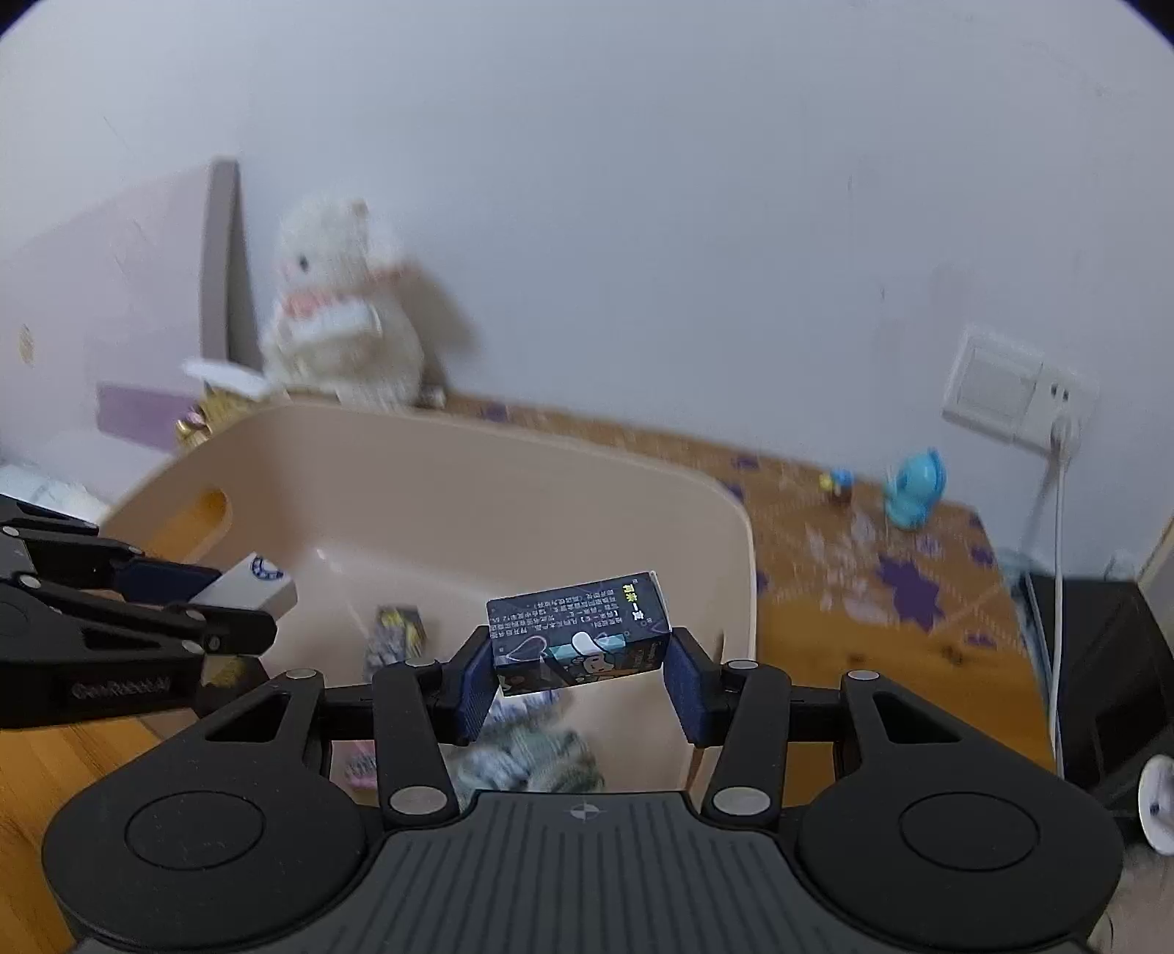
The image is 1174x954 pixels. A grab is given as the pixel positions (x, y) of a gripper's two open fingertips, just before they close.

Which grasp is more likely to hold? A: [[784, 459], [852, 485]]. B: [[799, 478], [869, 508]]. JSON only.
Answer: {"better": "B", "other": "misses"}

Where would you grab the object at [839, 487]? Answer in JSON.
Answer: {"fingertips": [[812, 488], [857, 501]]}

